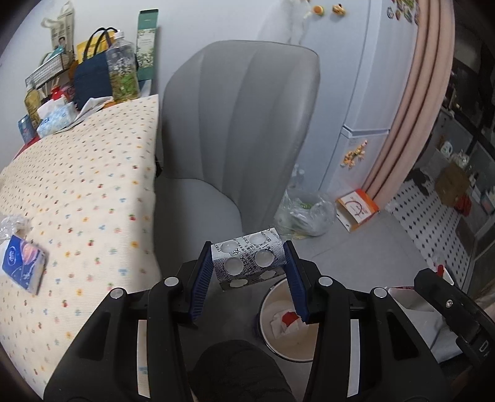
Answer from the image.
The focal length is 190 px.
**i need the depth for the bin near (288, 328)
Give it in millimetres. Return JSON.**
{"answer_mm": 549}

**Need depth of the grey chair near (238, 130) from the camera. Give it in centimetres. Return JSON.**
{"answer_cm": 47.2}

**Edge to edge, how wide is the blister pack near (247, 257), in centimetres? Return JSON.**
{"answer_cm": 4.3}

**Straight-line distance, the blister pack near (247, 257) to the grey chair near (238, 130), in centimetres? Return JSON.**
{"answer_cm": 41.8}

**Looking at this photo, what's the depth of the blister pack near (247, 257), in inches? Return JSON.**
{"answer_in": 4.4}

